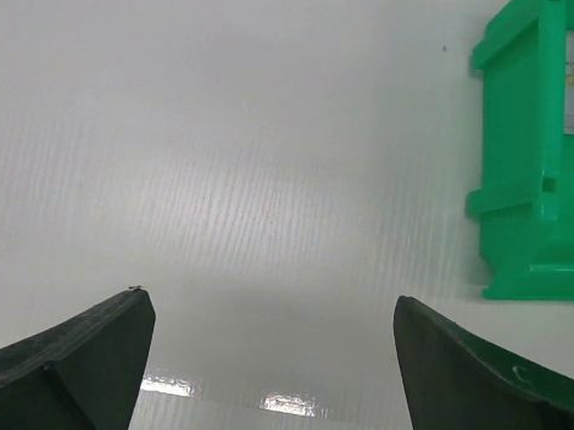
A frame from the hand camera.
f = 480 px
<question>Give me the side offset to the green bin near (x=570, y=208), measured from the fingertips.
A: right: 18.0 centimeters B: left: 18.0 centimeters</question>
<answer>A</answer>
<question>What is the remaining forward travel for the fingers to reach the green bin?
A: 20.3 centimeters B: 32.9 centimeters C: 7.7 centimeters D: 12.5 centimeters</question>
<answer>D</answer>
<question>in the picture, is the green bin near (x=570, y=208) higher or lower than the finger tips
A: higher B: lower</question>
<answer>A</answer>
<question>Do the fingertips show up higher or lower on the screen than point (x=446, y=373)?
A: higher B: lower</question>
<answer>A</answer>
